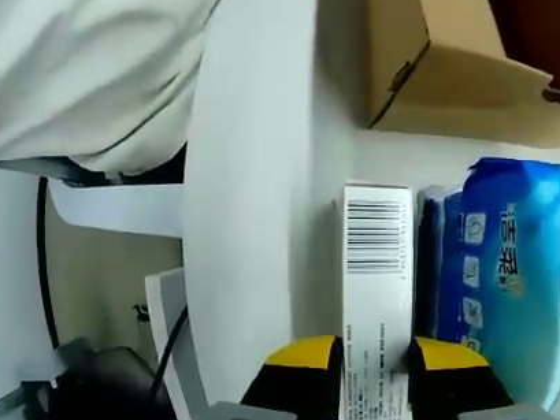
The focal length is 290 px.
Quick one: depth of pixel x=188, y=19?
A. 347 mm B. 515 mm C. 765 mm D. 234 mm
D. 234 mm
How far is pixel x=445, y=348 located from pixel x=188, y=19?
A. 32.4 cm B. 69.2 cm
A. 32.4 cm
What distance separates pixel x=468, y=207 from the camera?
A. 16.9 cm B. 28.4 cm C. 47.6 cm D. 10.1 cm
D. 10.1 cm
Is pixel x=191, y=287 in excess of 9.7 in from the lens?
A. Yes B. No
B. No
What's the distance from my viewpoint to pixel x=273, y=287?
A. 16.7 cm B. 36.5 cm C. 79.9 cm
A. 16.7 cm
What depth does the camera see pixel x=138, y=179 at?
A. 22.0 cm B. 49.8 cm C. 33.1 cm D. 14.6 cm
C. 33.1 cm
